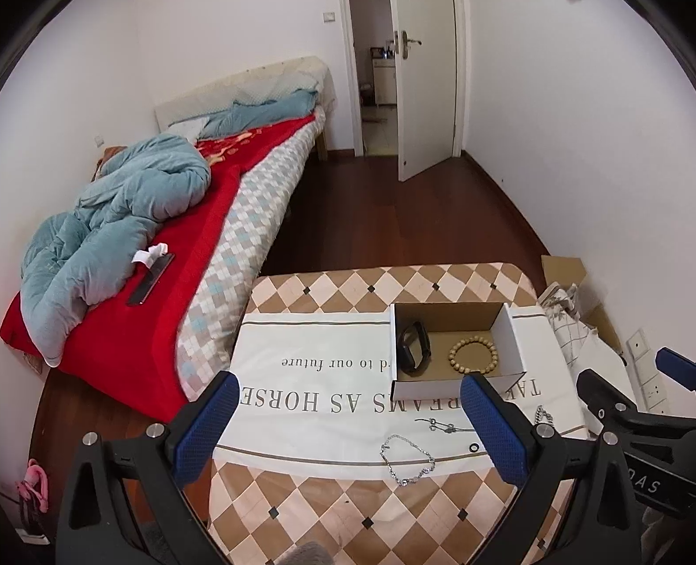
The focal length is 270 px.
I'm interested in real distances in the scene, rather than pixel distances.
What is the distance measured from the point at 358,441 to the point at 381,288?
0.904 feet

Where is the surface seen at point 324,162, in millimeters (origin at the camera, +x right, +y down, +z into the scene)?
(-196, -1015, 2129)

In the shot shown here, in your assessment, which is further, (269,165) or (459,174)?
(459,174)

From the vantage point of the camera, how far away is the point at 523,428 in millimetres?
63

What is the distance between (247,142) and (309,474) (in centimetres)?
152.6

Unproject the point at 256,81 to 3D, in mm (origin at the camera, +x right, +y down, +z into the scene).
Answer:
(-704, -1575, 1587)

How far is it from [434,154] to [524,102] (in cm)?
95.0

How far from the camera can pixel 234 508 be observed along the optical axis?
24.3 centimetres

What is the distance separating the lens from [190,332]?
1.412 feet

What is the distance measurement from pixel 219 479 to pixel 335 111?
7.597ft

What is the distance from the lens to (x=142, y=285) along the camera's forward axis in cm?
48.7

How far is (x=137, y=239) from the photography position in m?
0.554

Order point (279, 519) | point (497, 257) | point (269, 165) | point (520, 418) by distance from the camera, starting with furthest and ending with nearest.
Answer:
point (497, 257)
point (269, 165)
point (279, 519)
point (520, 418)

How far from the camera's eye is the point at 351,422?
13.12 inches

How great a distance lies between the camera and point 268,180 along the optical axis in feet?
2.841

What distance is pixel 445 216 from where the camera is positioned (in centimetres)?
144.7

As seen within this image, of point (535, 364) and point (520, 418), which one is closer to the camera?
point (520, 418)

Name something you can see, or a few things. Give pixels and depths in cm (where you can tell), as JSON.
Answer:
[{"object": "black wristband", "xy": [414, 346]}, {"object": "bed", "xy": [180, 241], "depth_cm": 59.8}, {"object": "thin silver bracelet", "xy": [407, 461]}, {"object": "wooden bead bracelet", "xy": [473, 356]}, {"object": "open cardboard box", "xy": [503, 344], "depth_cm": 35.6}]
